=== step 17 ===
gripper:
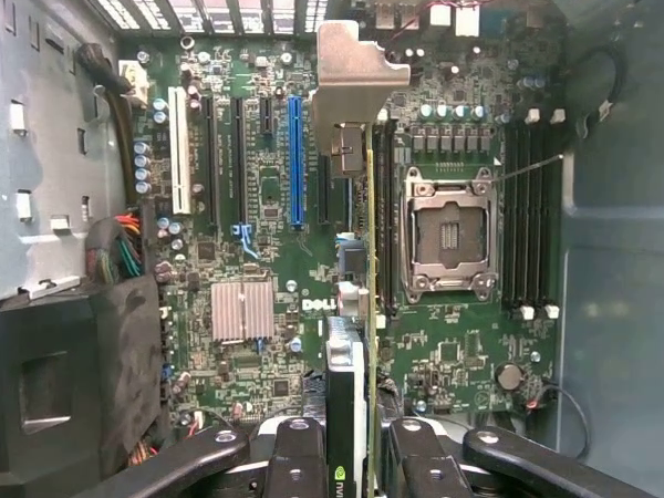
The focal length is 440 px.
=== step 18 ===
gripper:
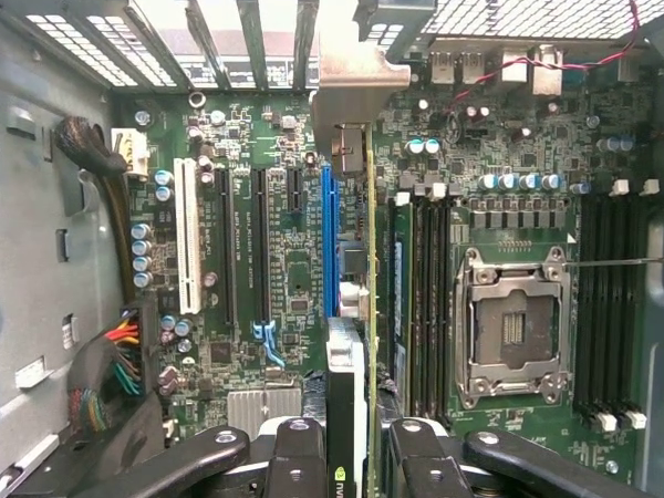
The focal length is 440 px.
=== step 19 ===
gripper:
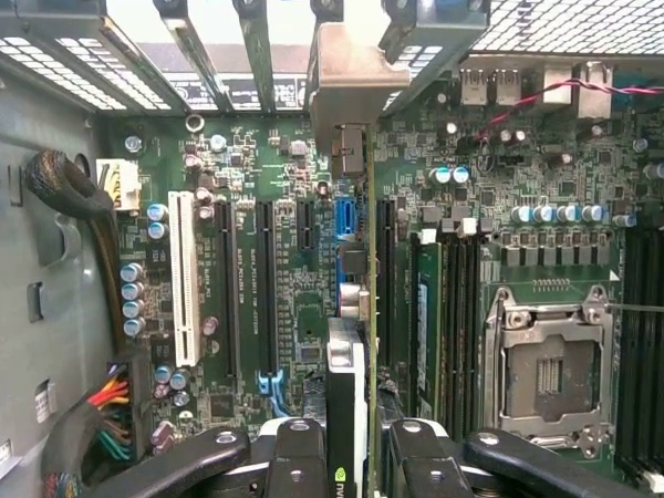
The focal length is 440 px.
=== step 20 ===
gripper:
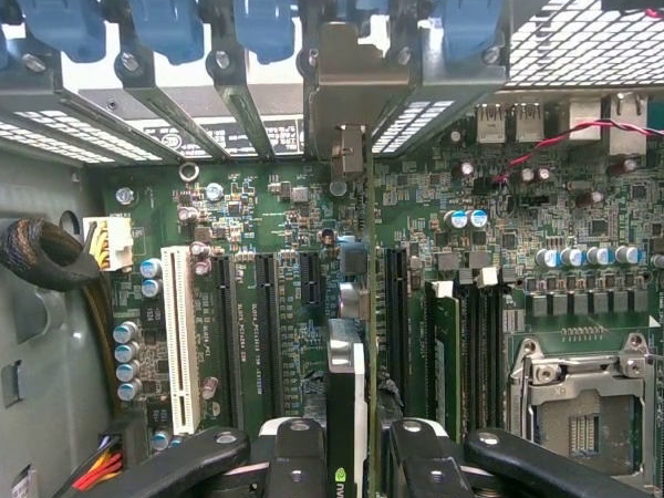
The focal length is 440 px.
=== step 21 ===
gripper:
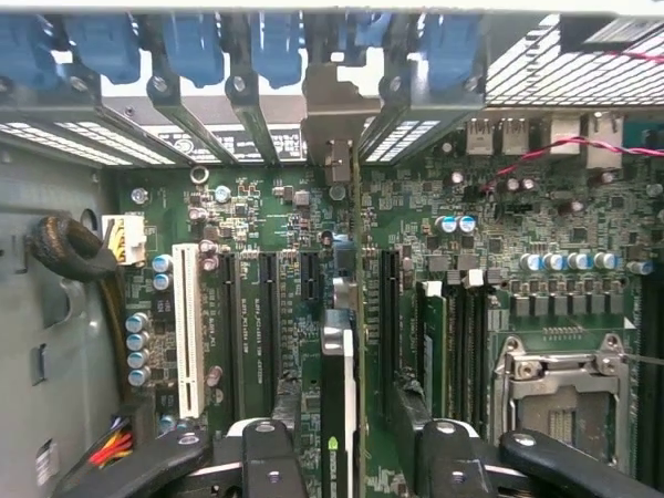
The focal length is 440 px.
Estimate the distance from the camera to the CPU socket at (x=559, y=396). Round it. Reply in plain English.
From the look of it, the CPU socket at (x=559, y=396) is 23 centimeters from the camera.
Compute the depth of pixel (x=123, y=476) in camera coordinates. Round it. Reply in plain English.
The distance from the camera to pixel (x=123, y=476) is 8 centimeters.
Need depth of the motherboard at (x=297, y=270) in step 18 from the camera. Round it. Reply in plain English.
From where the picture was taken, the motherboard at (x=297, y=270) in step 18 is about 26 centimeters away.
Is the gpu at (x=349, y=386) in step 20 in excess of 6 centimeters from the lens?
Yes
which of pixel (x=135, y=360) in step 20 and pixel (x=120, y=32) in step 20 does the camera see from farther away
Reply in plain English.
Between pixel (x=135, y=360) in step 20 and pixel (x=120, y=32) in step 20, the more distant from the lens is pixel (x=135, y=360) in step 20.
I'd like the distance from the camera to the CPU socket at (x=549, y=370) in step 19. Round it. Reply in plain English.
The z-distance from the camera to the CPU socket at (x=549, y=370) in step 19 is 24 centimeters.
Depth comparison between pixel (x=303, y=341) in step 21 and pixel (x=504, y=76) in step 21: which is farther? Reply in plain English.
Of pixel (x=303, y=341) in step 21 and pixel (x=504, y=76) in step 21, the more distant from the viewpoint is pixel (x=303, y=341) in step 21.
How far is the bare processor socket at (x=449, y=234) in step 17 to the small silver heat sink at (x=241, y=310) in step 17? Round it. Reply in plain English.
The bare processor socket at (x=449, y=234) in step 17 and the small silver heat sink at (x=241, y=310) in step 17 sit about 17 centimeters from each other.
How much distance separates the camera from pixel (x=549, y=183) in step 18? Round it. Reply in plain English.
From the look of it, pixel (x=549, y=183) in step 18 is 26 centimeters from the camera.
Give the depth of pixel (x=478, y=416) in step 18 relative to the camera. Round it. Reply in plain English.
From the look of it, pixel (x=478, y=416) in step 18 is 28 centimeters from the camera.
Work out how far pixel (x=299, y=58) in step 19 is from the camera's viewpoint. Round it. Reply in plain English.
Pixel (x=299, y=58) in step 19 lies at roughly 15 centimeters from the camera.
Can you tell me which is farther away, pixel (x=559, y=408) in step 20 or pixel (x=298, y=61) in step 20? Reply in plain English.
Of pixel (x=559, y=408) in step 20 and pixel (x=298, y=61) in step 20, the more remote from the camera is pixel (x=559, y=408) in step 20.
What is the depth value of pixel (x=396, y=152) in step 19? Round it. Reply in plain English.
The z-distance from the camera to pixel (x=396, y=152) in step 19 is 23 centimeters.
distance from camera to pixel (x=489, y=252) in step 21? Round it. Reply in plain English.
In camera coordinates, pixel (x=489, y=252) in step 21 has a depth of 23 centimeters.
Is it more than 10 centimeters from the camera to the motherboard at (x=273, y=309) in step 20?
Yes
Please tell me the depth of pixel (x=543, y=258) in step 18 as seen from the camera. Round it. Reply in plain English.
Relative to the camera, pixel (x=543, y=258) in step 18 sits at a depth of 28 centimeters.
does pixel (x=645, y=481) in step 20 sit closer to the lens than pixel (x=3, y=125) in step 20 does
No
